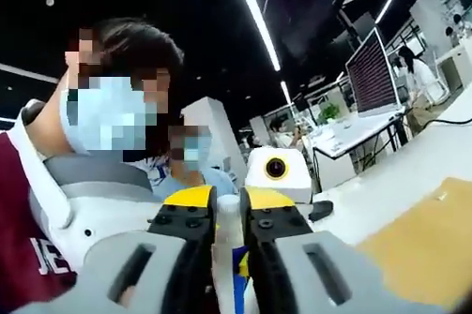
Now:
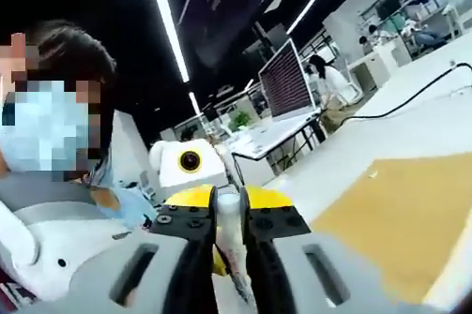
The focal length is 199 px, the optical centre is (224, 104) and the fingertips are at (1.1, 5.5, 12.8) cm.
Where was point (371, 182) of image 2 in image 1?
[438, 204]
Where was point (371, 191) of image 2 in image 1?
[437, 214]
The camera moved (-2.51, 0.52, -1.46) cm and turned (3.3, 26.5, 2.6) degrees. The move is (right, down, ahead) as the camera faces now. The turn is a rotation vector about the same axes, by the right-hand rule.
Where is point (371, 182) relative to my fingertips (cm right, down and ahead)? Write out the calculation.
Same point in image 1: (438, 204)
Lens distortion: too large to triangulate
Depth by eye ≈ 22.8 cm
Right of the camera ≈ 22.8 cm
Down from the camera ≈ 12.2 cm
Offset = (right, down, depth) − fingertips = (22.8, 12.2, 22.8) − (1.1, 5.5, 12.8) = (21.7, 6.7, 10.0) cm
If I closed now, would that point be between the fingertips? no
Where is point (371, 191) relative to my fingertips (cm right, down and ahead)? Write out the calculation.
Same point in image 1: (437, 214)
Lens distortion: too large to triangulate
Depth by eye ≈ 20.8 cm
Right of the camera ≈ 21.3 cm
Down from the camera ≈ 12.8 cm
Offset = (right, down, depth) − fingertips = (21.3, 12.8, 20.8) − (1.1, 5.5, 12.8) = (20.2, 7.3, 8.0) cm
If I closed now, would that point be between the fingertips? no
